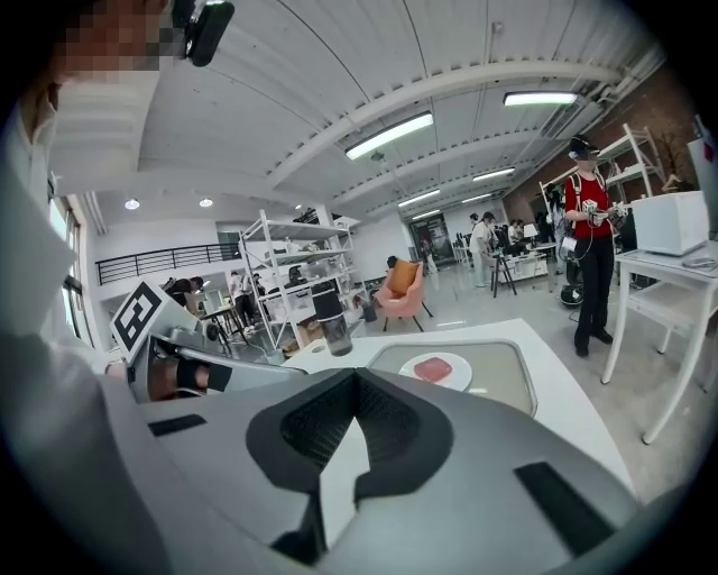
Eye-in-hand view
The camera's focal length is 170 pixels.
Operator: Please report how much more distance separates the camera from the point at <351, 179> than from the meat at <433, 370>. Give it in metres. Number only.
Robot: 3.04
Operator: How far apart, point to point, are the point at <500, 265> and the point at <370, 255>? Give it in metres. Number only.
Robot: 3.89
Operator: Say which is more distant from the camera: the point at <499, 349> or the point at <500, 265>.
Robot: point at <500, 265>
Operator: In this picture, how far from the camera is the point at <370, 255>? Give it in metres. Number only.
Robot: 5.63
Operator: Could you estimate how far the point at <407, 136> is from the camera? Give it in metres. Number only.
Robot: 2.26
Operator: Estimate, in the real 3D scene, the distance from the meat at <433, 370> to the point at <461, 157>. Give it in metres. Number only.
Robot: 4.76
Operator: Find the distance between the point at <272, 320> and the camera. Give it in metres. Number only.
Robot: 2.21
Operator: How far away from the viewer does the point at <461, 157> sit? Give it in metres. Number only.
Robot: 3.08
